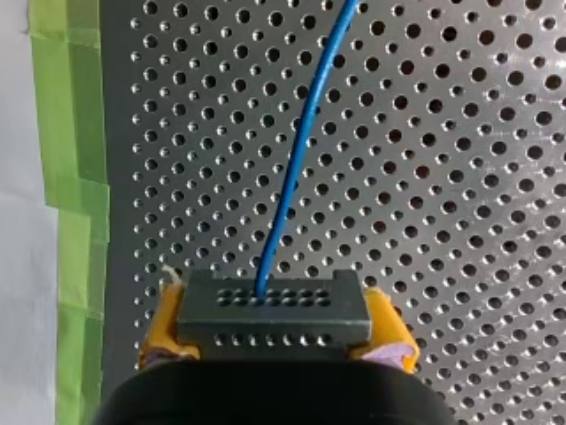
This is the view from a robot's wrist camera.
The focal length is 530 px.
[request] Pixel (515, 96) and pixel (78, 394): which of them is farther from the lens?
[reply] pixel (78, 394)
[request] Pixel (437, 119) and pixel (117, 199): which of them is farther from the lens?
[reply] pixel (117, 199)
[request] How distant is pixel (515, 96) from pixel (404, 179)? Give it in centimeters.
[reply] 7.7
